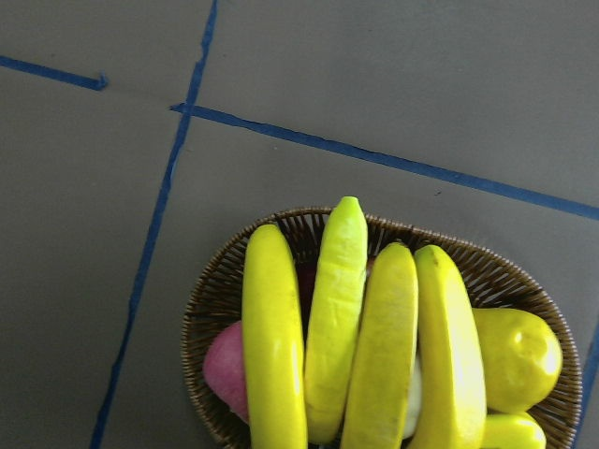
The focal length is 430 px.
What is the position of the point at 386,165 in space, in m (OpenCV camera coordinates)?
(0.076, -0.052, 0.386)

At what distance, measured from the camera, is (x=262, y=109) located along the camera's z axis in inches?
15.78

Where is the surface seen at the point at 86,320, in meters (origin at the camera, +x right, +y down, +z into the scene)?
(-0.207, 0.094, 0.418)

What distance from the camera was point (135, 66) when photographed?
1.370 feet

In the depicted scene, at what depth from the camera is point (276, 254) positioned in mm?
313

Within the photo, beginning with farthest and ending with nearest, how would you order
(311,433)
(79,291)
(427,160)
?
1. (79,291)
2. (427,160)
3. (311,433)

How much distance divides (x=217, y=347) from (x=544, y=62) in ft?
1.18

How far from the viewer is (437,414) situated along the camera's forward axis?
11.08 inches

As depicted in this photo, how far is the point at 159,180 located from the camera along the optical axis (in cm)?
41.2

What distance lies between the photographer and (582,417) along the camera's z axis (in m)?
0.36

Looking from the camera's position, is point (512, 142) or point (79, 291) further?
point (79, 291)

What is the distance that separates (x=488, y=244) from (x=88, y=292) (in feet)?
1.22

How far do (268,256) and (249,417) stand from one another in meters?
0.11

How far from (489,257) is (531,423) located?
12.1 cm

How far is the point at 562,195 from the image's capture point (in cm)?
36.7

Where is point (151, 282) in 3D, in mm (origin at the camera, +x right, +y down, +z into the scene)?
(-142, 57, 410)

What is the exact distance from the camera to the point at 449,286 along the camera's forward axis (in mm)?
302

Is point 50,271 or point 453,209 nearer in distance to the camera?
point 453,209

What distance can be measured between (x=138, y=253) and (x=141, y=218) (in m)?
0.03

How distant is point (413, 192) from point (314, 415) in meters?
0.20

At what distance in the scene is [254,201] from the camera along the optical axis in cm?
40.0

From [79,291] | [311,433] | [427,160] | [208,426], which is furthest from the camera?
[79,291]

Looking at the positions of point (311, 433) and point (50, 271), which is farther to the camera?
point (50, 271)
